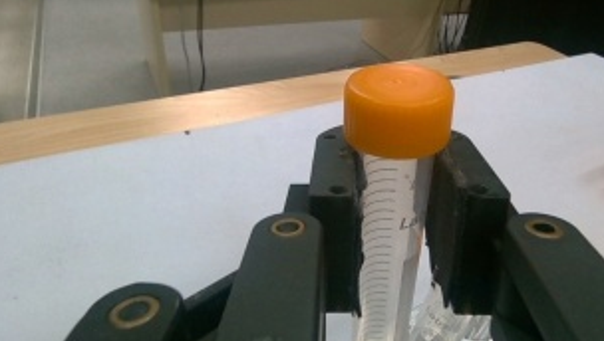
closer one? the surface at (2, 88) / the orange screw cap at (398, 110) The orange screw cap at (398, 110)
How far does the camera sit from the surface at (14, 86)? Roughly is fine. Spell it out. Seventy-three inches
From the camera, how far is the surface at (404, 108)? Roughly is fine. Spell it out. Three inches
